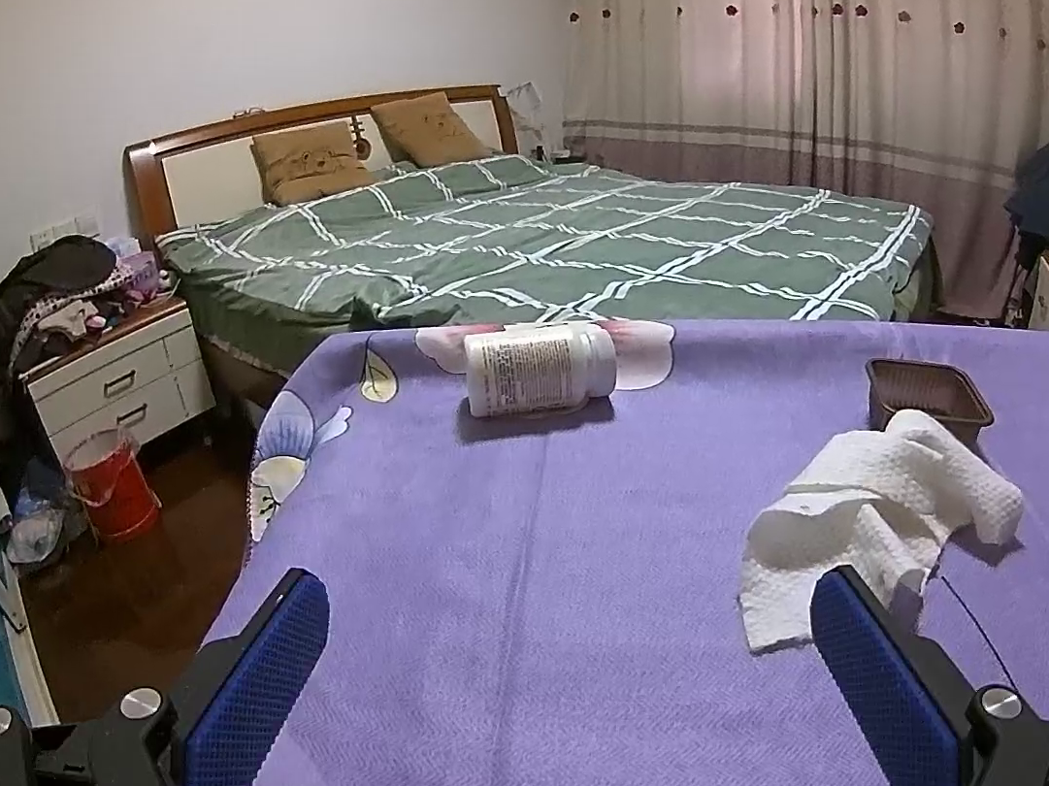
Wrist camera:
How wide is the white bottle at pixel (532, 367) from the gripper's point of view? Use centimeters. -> 4.7 centimeters
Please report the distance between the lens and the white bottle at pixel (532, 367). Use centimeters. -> 32.9 centimeters
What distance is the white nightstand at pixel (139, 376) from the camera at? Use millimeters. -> 1473 millimeters
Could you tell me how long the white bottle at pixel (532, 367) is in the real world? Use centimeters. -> 8.5 centimeters
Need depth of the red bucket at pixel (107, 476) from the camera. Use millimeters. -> 1248 millimeters
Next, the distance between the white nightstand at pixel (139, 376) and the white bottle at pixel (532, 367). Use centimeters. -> 170.1 centimeters
